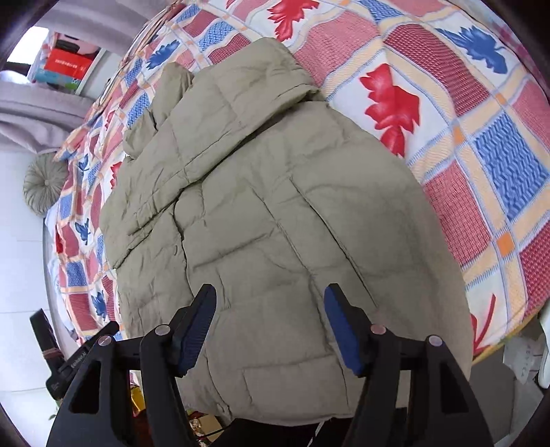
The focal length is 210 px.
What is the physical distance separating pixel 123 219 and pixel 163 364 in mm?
409

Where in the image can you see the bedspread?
(481,137)

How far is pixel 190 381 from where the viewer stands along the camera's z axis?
0.722ft

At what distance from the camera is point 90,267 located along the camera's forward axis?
549mm

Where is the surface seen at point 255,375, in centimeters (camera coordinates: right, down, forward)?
(-1.4, 14.4, 18.1)

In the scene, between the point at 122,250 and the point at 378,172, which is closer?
the point at 378,172

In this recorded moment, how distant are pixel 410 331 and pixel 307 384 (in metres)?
0.10

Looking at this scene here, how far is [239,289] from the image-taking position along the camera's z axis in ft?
0.70

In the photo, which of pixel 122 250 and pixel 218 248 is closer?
pixel 218 248

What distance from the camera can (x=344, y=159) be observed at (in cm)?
17.4

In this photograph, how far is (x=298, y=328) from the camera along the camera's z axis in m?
0.17

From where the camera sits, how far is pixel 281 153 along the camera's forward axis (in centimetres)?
20.6

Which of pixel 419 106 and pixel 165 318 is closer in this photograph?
pixel 419 106

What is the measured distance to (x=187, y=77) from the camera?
28.5 centimetres

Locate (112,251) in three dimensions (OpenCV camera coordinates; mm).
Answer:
(-353, 38, 378)

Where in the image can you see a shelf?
[65, 67]

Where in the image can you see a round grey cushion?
(43, 187)

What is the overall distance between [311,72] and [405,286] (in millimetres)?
274

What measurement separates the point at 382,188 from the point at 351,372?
15.9 cm

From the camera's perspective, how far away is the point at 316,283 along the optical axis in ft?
0.57
